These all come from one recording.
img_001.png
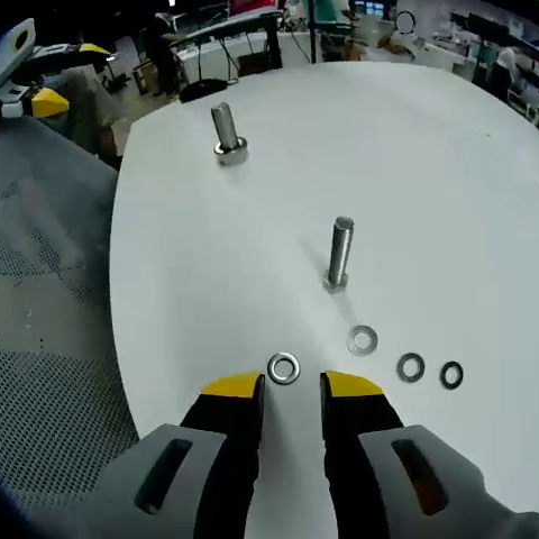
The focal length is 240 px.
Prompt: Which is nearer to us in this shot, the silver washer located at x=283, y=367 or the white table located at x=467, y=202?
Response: silver washer

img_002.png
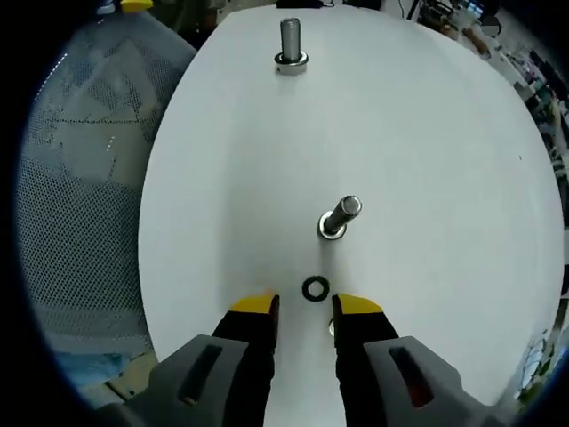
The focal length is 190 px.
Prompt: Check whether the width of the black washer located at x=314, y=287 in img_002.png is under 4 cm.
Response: yes

